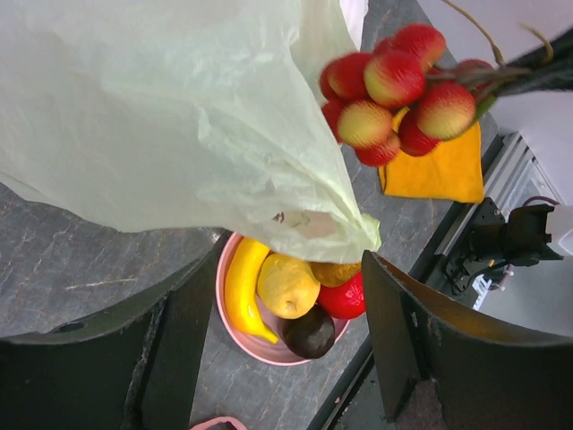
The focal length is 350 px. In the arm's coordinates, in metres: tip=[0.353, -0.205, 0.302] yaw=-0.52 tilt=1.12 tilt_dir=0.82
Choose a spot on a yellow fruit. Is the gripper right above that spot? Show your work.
Yellow fruit: pixel (287, 286)
Going straight down, the gripper lands at: (185, 274)
Gap right in the image ≈ 0.101 m
Gap up in the image ≈ -0.014 m
Image right, in the arm's axes = (cos(yaw), sin(yaw)) = (cos(-0.52), sin(-0.52)) = (0.868, -0.497)
Image up, in the arm's axes = (-sin(yaw), cos(yaw)) = (0.497, 0.868)
Move = gap right × image right + gap up × image up = 0.101 × (0.868, -0.497) + (-0.014) × (0.497, 0.868) = (0.081, -0.062) m
Target = tip + move = (0.353, -0.205) + (0.081, -0.062) = (0.434, -0.267) m
Distance to move = √(0.081² + (-0.062)²) = 0.102 m
Lined up (within 0.02 m)? 0.102 ≥ 0.02, so no
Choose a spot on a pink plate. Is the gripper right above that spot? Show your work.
Pink plate: pixel (277, 354)
Going straight down, the gripper lands at: (185, 274)
Gap right in the image ≈ 0.112 m
Gap up in the image ≈ -0.096 m
Image right, in the arm's axes = (cos(yaw), sin(yaw)) = (cos(-0.52), sin(-0.52)) = (0.868, -0.497)
Image up, in the arm's axes = (-sin(yaw), cos(yaw)) = (0.497, 0.868)
Move = gap right × image right + gap up × image up = 0.112 × (0.868, -0.497) + (-0.096) × (0.497, 0.868) = (0.050, -0.139) m
Target = tip + move = (0.353, -0.205) + (0.050, -0.139) = (0.403, -0.344) m
Distance to move = √(0.050² + (-0.139)²) = 0.148 m
Lined up (within 0.02 m)? 0.148 ≥ 0.02, so no
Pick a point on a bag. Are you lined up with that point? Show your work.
Bag: pixel (167, 114)
Going straight down, the gripper lands at: (185, 274)
Gap right in the image ≈ -0.049 m
Gap up in the image ≈ 0.072 m
Image right, in the arm's axes = (cos(yaw), sin(yaw)) = (cos(-0.52), sin(-0.52)) = (0.868, -0.497)
Image up, in the arm's axes = (-sin(yaw), cos(yaw)) = (0.497, 0.868)
Move = gap right × image right + gap up × image up = -0.049 × (0.868, -0.497) + 0.072 × (0.497, 0.868) = (-0.007, 0.087) m
Target = tip + move = (0.353, -0.205) + (-0.007, 0.087) = (0.346, -0.118) m
Distance to move = √((-0.007)² + 0.087²) = 0.087 m
Lined up (within 0.02 m)? 0.087 ≥ 0.02, so no
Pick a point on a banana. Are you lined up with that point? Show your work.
Banana: pixel (252, 253)
Going straight down, the gripper lands at: (185, 274)
Gap right in the image ≈ 0.070 m
Gap up in the image ≈ 0.025 m
Image right, in the arm's axes = (cos(yaw), sin(yaw)) = (cos(-0.52), sin(-0.52)) = (0.868, -0.497)
Image up, in the arm's axes = (-sin(yaw), cos(yaw)) = (0.497, 0.868)
Move = gap right × image right + gap up × image up = 0.070 × (0.868, -0.497) + 0.025 × (0.497, 0.868) = (0.073, -0.013) m
Target = tip + move = (0.353, -0.205) + (0.073, -0.013) = (0.426, -0.218) m
Distance to move = √(0.073² + (-0.013)²) = 0.074 m
Lined up (within 0.02 m)? 0.074 ≥ 0.02, so no
